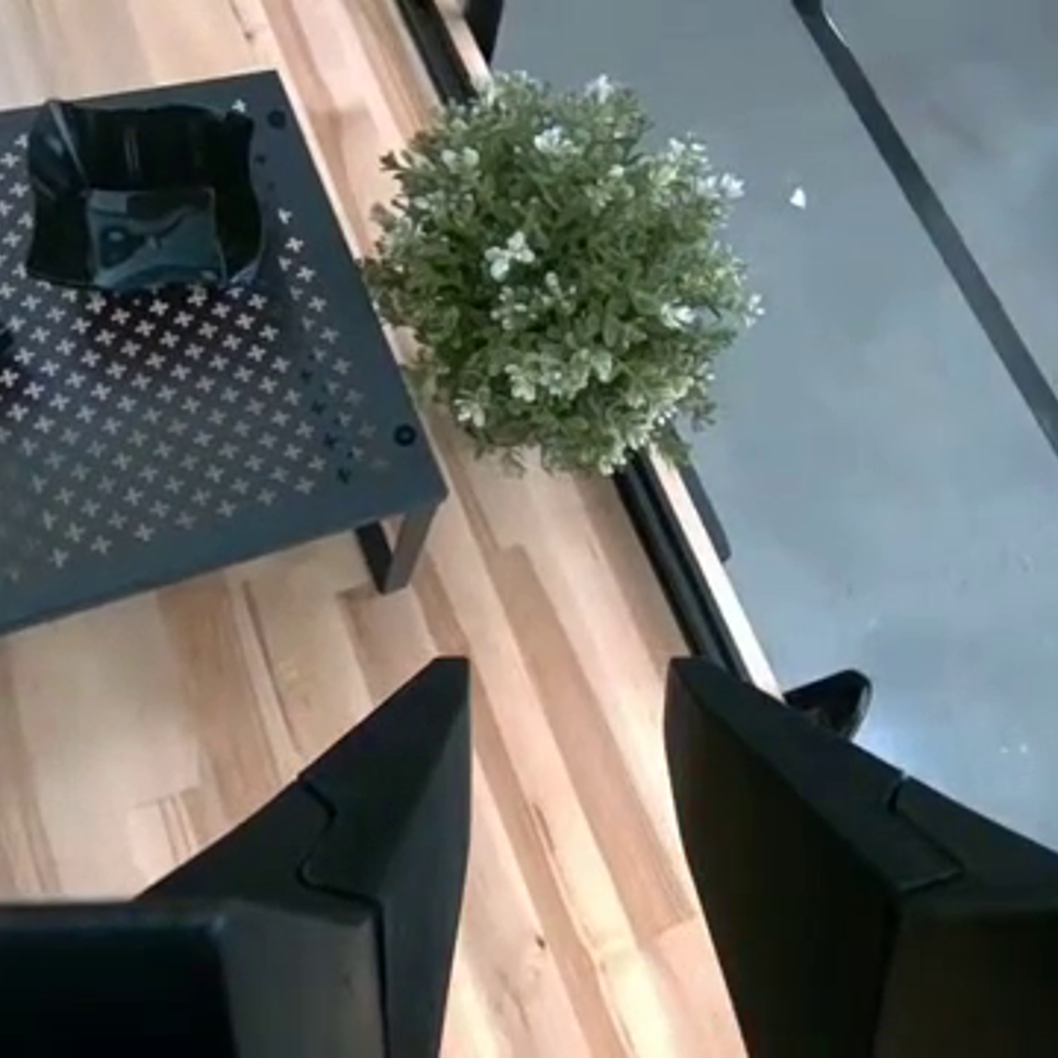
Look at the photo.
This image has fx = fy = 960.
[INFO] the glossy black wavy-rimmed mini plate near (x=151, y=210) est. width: 8.6 cm.
